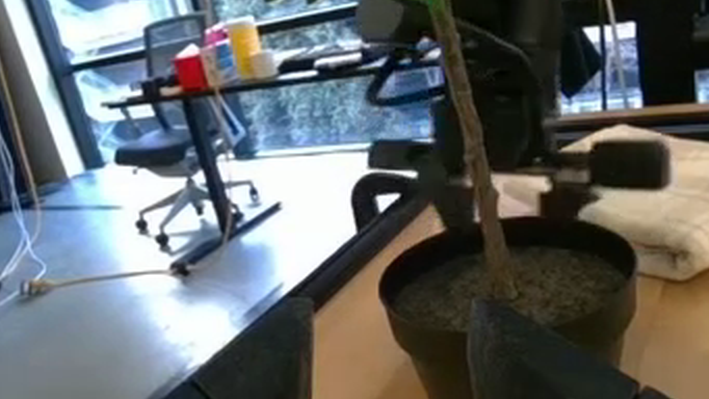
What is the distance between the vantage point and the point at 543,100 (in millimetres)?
382

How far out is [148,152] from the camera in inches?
121.53

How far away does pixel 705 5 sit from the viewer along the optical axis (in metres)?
1.002

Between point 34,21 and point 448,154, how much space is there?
4713 mm

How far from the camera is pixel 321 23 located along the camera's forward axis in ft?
11.444

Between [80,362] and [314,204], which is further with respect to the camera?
[314,204]

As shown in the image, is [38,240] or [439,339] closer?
[439,339]

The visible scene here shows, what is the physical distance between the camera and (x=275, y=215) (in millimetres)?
3322

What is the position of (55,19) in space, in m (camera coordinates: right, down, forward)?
(-2.018, -1.210, 4.473)

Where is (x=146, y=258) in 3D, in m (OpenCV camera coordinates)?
(-0.974, 0.277, 3.108)

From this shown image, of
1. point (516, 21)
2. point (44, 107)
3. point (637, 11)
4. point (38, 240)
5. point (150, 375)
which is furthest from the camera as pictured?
point (44, 107)

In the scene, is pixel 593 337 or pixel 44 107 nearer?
pixel 593 337

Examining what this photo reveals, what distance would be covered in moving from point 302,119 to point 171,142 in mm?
1047

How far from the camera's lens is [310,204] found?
132.78 inches

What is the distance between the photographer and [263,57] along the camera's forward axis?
2610 millimetres

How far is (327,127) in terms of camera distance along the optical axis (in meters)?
3.881

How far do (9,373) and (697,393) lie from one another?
246.9cm

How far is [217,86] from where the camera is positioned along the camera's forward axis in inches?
102.83

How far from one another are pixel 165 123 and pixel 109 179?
176.0 cm

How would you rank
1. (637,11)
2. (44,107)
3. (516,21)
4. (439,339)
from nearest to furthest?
(439,339), (516,21), (637,11), (44,107)

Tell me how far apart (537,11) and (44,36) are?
4.703 meters

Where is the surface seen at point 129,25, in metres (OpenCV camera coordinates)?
(-1.450, -1.117, 4.303)

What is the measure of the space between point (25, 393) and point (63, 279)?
1.016 m
